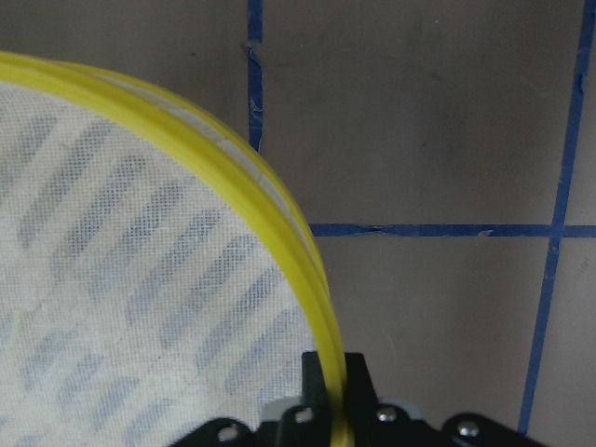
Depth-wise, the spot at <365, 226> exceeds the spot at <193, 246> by 18 cm.
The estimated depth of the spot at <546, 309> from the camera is 36 cm.
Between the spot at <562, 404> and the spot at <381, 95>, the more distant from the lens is the spot at <562, 404>.
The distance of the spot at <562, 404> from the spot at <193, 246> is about 39 cm.
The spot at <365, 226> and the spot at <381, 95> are 10 cm apart.
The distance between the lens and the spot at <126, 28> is 29 cm.
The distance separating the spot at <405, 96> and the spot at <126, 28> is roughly 20 cm.
